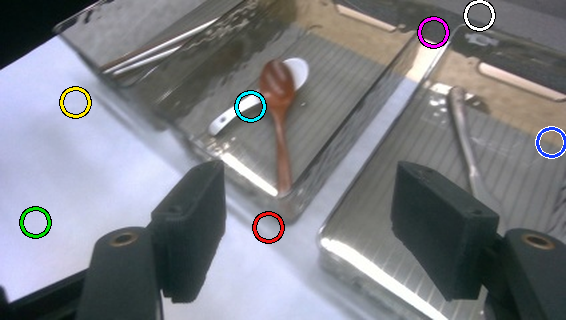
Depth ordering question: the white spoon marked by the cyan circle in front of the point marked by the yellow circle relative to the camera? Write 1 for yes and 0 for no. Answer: 1
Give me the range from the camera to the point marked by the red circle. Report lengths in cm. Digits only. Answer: 27.5
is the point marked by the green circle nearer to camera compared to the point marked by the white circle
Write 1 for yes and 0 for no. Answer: 1
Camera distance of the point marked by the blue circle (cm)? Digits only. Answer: 29.2
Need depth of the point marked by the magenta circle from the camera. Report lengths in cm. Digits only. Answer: 33.0
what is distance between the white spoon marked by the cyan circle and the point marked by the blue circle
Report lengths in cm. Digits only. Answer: 31.4
